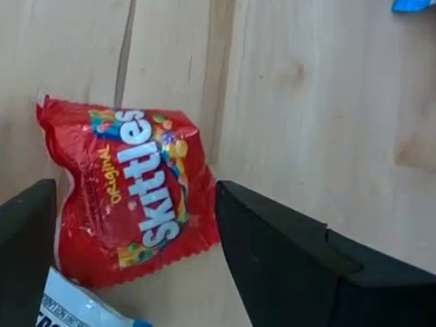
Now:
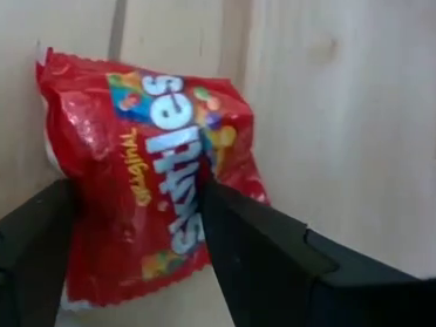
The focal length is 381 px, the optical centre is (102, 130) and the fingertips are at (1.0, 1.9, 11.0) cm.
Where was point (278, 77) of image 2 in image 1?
[253, 97]
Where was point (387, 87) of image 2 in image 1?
[349, 105]
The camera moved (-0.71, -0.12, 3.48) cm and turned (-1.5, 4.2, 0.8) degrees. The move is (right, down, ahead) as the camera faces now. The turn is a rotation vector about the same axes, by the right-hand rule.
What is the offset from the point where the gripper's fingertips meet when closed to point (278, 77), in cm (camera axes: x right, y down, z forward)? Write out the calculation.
In image 1: (253, 97)
Lens distortion: small
Corrected for the turn = (253, 97) rotated by (1.5, -4.2, -0.8) degrees = (221, 86)
Parallax in x = 221 − 278 = -57 px
Pixels from centre = 221 − 102 = 119 px
Depth = (focal length × move right − pixels from centre × move ahead) / parallax = (381 × (-0.71) − 119 × 3.48) / (-57) = (-270.51 − 414.12) / (-57) = -684.63 / (-57) = 12.0 cm
Right of the camera = (x − centre x) × depth / focal length = (278 − 102) × 12.0 / 381 = 5.5 cm
Down from the camera = (y − centre y) × depth / focal length = (77 − 130) × 12.0 / 381 = -1.7 cm
From the fingertips = (right, down, depth) − fingertips = (5.5, -1.7, 12.0) − (1.0, 1.9, 11.0) = (4.5, -3.6, 1.0) cm
Between the fingers? no
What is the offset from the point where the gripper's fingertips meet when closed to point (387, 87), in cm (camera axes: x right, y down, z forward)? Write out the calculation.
In image 1: (349, 105)
Lens distortion: small
Corrected for the turn = (349, 105) rotated by (1.5, -4.2, -0.8) degrees = (311, 93)
Parallax in x = 311 − 387 = -76 px
Pixels from centre = 311 − 102 = 209 px
Depth = (focal length × move right − pixels from centre × move ahead) / parallax = (381 × (-0.71) − 209 × 3.48) / (-76) = (-270.51 − 727.32) / (-76) = -997.83 / (-76) = 13.1 cm
Right of the camera = (x − centre x) × depth / focal length = (387 − 102) × 13.1 / 381 = 9.8 cm
Down from the camera = (y − centre y) × depth / focal length = (87 − 130) × 13.1 / 381 = -1.5 cm
From the fingertips = (right, down, depth) − fingertips = (9.8, -1.5, 13.1) − (1.0, 1.9, 11.0) = (8.8, -3.4, 2.1) cm
Between the fingers? no
